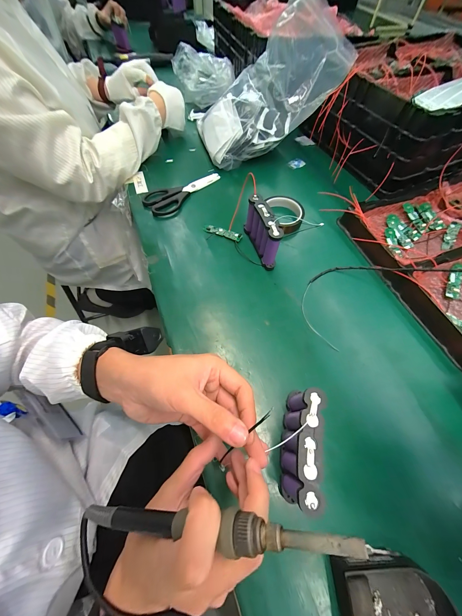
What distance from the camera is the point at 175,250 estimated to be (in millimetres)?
432

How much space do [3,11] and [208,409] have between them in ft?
2.48

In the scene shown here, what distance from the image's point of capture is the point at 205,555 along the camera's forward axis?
0.400ft

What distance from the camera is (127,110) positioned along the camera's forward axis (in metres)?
0.50

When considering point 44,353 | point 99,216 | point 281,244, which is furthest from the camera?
point 99,216

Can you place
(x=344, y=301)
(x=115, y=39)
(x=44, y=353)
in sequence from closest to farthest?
(x=44, y=353)
(x=344, y=301)
(x=115, y=39)

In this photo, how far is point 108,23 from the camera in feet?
3.61

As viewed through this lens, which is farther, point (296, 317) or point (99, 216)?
point (99, 216)

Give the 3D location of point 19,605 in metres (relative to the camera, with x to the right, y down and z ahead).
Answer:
(-0.187, 0.264, 0.201)

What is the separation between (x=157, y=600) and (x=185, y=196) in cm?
58.9

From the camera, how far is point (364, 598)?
202 millimetres

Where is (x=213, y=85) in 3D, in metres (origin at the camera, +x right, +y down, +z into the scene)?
(-0.053, -0.677, 0.679)

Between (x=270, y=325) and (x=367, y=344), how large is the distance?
0.16m

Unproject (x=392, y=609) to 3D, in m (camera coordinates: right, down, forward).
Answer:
(0.161, 0.301, 0.223)

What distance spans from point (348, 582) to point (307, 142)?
33.11 inches

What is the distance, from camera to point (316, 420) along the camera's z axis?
232 millimetres

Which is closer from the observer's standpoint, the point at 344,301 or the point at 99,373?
the point at 99,373

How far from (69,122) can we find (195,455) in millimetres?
622

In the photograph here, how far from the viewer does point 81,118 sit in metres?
0.51

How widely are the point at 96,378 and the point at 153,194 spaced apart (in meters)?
0.43

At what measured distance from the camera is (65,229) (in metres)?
0.63

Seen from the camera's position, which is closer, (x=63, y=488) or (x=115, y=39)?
(x=63, y=488)

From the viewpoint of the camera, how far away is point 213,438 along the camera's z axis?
20.8cm
